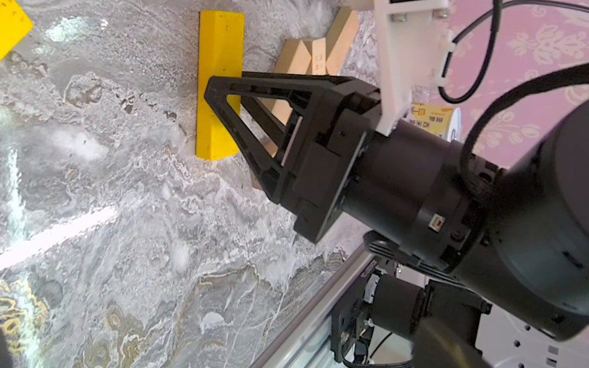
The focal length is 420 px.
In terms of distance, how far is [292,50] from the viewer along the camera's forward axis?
13.10 inches

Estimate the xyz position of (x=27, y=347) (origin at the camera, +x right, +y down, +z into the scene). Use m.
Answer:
(-0.130, 0.074, 0.198)

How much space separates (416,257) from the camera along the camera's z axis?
0.800 ft

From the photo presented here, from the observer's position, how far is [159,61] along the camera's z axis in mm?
228

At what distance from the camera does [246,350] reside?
386mm

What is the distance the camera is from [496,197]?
7.56 inches

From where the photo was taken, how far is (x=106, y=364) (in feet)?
0.81

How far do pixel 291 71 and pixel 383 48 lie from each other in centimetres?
13.4

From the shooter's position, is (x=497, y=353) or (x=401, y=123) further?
(x=497, y=353)

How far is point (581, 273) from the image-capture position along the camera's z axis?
0.484 feet

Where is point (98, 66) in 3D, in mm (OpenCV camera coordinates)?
(-100, -55, 194)

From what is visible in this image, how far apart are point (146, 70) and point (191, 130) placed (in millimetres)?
54

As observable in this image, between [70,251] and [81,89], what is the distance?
0.08 meters

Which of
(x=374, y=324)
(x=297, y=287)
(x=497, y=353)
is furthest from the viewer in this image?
(x=374, y=324)

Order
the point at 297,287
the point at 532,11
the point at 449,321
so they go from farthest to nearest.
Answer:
the point at 532,11 > the point at 449,321 > the point at 297,287

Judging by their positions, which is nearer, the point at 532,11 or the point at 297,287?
the point at 297,287

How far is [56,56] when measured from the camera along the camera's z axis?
174 mm

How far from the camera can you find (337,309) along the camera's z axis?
0.54m

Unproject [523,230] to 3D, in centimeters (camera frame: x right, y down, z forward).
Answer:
(7.5, 1.2, 16.5)

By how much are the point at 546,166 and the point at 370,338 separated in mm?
516

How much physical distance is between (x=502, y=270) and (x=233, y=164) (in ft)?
0.57

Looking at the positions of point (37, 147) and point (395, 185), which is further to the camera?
point (395, 185)

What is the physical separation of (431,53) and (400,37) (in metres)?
0.02
